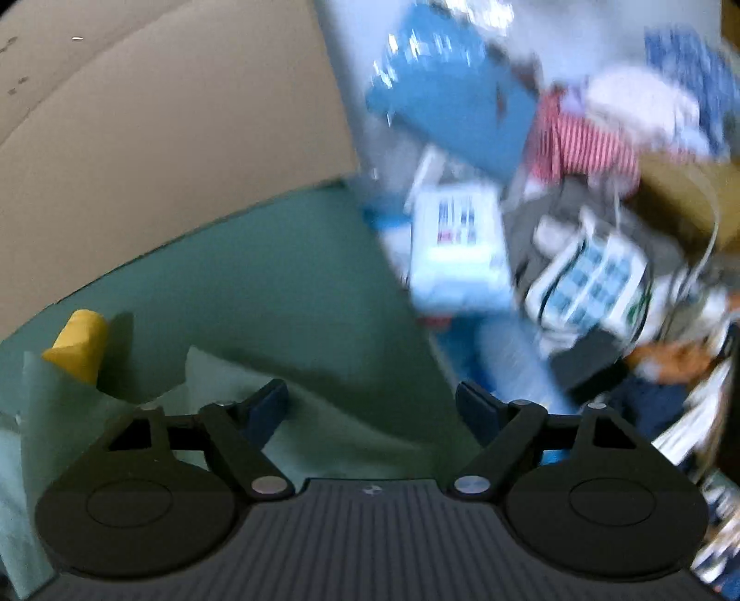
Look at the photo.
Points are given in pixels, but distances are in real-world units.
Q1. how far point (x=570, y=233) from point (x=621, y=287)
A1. 89mm

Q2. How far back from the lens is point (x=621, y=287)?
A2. 267mm

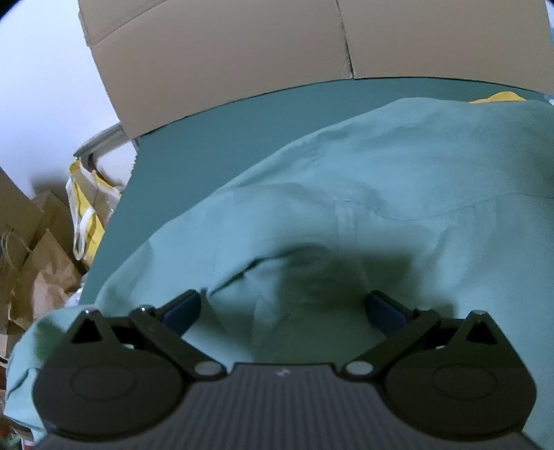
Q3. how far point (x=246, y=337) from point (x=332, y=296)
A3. 53mm

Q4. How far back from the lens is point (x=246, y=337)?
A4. 134mm

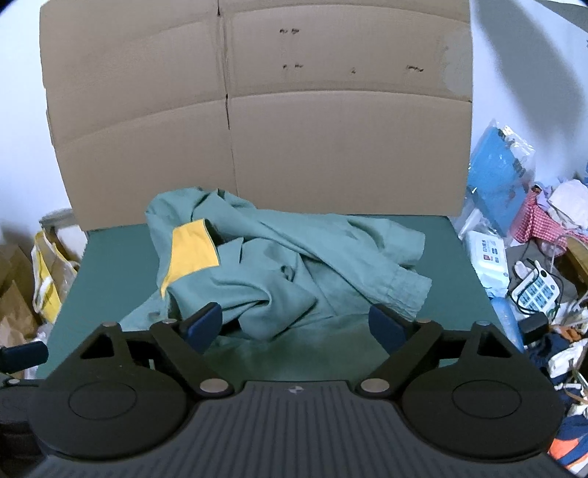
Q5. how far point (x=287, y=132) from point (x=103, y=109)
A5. 382mm

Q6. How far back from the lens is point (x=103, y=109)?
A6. 412mm

